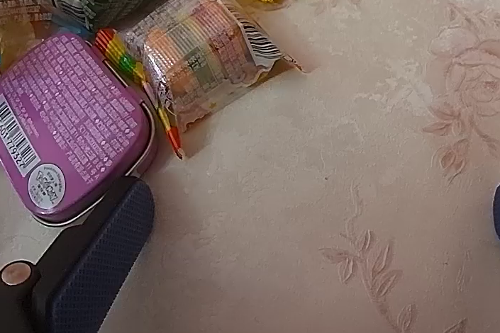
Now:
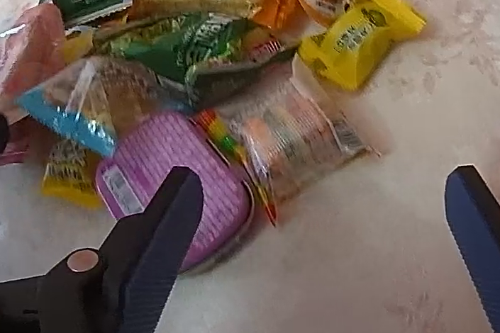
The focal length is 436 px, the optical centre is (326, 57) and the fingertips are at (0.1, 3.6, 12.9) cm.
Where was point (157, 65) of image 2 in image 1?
out of view
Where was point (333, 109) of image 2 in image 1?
[244, 14]
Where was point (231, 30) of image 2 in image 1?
out of view
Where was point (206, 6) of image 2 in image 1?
out of view
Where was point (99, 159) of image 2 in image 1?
out of view
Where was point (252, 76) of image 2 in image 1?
out of view
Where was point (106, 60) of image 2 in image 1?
out of view
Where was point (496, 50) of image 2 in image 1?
out of view
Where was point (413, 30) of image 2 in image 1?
out of view
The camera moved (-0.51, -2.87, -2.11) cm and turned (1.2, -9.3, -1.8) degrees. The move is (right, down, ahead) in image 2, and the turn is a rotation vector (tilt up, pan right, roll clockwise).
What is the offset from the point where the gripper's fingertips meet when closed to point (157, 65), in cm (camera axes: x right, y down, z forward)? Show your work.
In image 1: out of view, so can't triangulate
Depth by eye ≈ 15.6 cm
Right of the camera ≈ -6.4 cm
Down from the camera ≈ 0.3 cm
Offset = (right, down, depth) − fingertips = (-6.4, 0.3, 15.6) − (0.1, 3.6, 12.9) = (-6.5, -3.3, 2.7) cm
If I closed now, would that point be between the fingertips? no
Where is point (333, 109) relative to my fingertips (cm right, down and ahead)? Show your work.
In image 1: (244, 14)
Lens distortion: small
Without the rotation = (244, 14) rotated by (-1.2, 9.3, 1.8) degrees = (317, 22)
Disparity in y = 22 − 109 = -87 px
Pixels from centre = 22 − 57 = -35 px
Depth = (focal length × move down − pixels from centre × move ahead) ÷ disparity = (436 × (-2.87) − (-35) × (-2.11)) ÷ (-87) = (-1251.32 − 73.85) ÷ (-87) = -1325.17 ÷ (-87) = 15.2 cm
Right of the camera = (x − centre x) × depth ÷ focal length = (333 − 326) × 15.2 ÷ 436 = 0.2 cm
Down from the camera = (y − centre y) × depth ÷ focal length = (109 − 57) × 15.2 ÷ 436 = 1.8 cm
Offset = (right, down, depth) − fingertips = (0.2, 1.8, 15.2) − (0.1, 3.6, 12.9) = (0.1, -1.8, 2.3) cm
If I closed now, would that point be between the fingertips? no
